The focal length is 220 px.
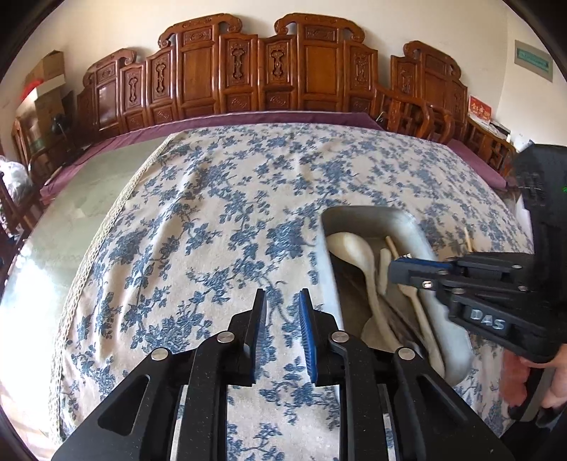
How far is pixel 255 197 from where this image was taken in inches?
13.07

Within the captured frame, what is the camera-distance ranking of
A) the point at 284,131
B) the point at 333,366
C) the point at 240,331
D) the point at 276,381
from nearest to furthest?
the point at 333,366 → the point at 240,331 → the point at 276,381 → the point at 284,131

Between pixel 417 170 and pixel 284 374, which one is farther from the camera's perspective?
pixel 417 170

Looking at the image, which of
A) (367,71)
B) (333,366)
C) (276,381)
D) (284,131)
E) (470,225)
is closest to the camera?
(333,366)

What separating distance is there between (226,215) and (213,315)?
0.493ft

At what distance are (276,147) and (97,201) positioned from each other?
1.391 ft

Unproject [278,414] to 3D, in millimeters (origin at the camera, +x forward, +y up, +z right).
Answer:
(142, -146, -4)

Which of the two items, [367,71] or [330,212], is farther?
[367,71]

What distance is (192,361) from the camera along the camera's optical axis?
0.072m

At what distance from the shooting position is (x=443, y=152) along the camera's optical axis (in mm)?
550

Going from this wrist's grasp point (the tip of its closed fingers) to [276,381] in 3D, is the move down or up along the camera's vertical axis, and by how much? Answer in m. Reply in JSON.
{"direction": "down", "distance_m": 0.089}

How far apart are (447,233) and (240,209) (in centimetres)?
33.9

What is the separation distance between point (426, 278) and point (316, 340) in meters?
0.098

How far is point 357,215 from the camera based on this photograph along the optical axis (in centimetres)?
24.6

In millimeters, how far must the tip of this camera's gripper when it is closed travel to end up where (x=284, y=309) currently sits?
89

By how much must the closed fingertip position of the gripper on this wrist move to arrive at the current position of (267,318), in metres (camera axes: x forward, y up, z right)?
(0.075, -0.042, -0.015)

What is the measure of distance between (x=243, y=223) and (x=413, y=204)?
0.293 m

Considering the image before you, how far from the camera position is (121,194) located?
0.346 meters

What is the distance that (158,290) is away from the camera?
0.219 m

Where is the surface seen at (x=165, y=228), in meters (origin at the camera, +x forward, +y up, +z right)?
(0.277, 0.019, -0.167)

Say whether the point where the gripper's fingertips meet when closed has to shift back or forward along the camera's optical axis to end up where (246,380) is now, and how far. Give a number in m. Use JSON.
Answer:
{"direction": "back", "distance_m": 0.063}

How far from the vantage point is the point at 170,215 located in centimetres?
29.2

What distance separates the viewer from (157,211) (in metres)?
0.311

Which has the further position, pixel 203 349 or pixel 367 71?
pixel 367 71

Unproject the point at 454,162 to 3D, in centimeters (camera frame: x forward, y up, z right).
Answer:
(51.0, 25.7, 55.6)

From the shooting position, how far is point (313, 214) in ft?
1.007

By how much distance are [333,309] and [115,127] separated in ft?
5.469
